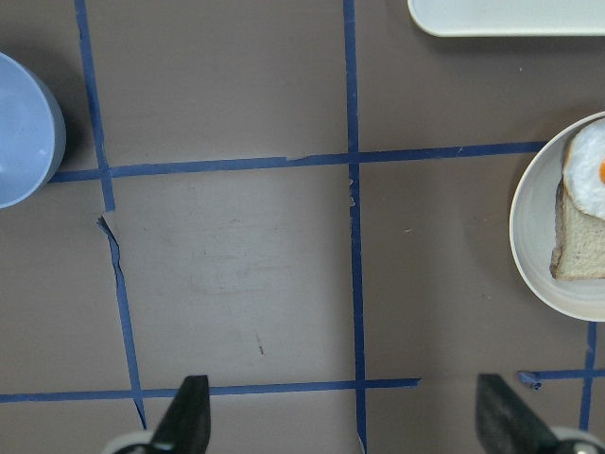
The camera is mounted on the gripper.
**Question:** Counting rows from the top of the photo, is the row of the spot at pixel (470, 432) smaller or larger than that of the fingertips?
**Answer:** The row number is larger for the spot at pixel (470, 432).

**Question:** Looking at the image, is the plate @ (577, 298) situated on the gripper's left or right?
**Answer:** For alignment with the plate @ (577, 298), the direction of travel is right.

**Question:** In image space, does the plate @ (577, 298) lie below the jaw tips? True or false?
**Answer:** False.

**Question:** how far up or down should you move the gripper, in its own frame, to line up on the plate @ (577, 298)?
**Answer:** The up/down offset of the plate @ (577, 298) from the tool axis, in the gripper's frame, is 4.2 centimeters down.

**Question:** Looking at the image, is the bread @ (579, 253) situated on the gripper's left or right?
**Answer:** For alignment with the bread @ (579, 253), the direction of travel is right.

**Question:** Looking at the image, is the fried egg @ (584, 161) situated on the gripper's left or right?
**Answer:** For alignment with the fried egg @ (584, 161), the direction of travel is right.

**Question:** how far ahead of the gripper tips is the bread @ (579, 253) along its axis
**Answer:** In the gripper's forward direction, the gap from the tips to the bread @ (579, 253) measures 25.8 centimeters.

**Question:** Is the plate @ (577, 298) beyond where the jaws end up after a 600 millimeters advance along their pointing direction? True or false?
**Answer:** False.

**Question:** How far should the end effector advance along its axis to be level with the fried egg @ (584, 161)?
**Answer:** Counting only the direction the gripper points, the fried egg @ (584, 161) is ahead of the jaw tips by 24.2 centimeters.

